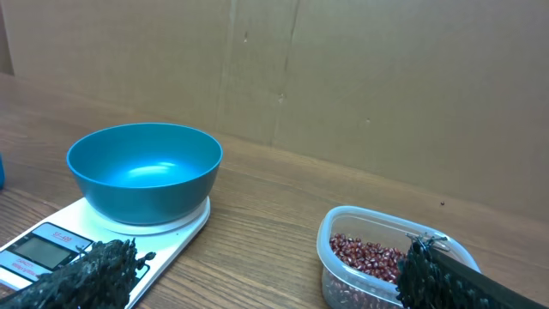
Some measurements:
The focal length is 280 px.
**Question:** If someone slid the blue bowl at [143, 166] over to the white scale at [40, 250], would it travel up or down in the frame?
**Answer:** Down

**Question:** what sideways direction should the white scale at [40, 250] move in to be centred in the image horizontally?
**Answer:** Right

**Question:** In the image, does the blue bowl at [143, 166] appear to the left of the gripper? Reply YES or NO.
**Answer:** YES

